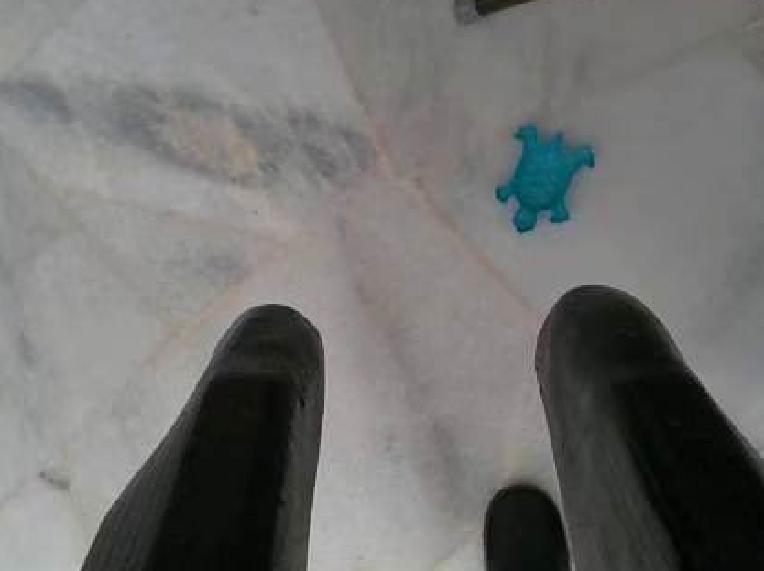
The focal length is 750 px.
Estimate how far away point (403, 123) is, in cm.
68.1
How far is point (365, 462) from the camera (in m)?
0.662
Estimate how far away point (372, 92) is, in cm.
68.8
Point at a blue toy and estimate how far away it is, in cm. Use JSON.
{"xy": [548, 163], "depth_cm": 65.8}
